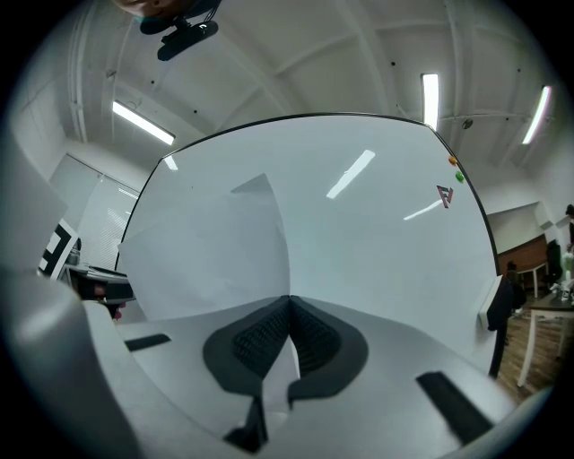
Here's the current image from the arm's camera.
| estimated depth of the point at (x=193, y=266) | 8.7 in |
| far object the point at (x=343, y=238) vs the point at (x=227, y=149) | the point at (x=227, y=149) |
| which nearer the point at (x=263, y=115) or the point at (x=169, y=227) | the point at (x=169, y=227) |
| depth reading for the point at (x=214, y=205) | 11.0 in |
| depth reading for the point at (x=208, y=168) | 13.7 in |
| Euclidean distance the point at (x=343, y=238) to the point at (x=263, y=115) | 114.6 in |
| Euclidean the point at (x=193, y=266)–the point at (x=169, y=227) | 6.6 in |
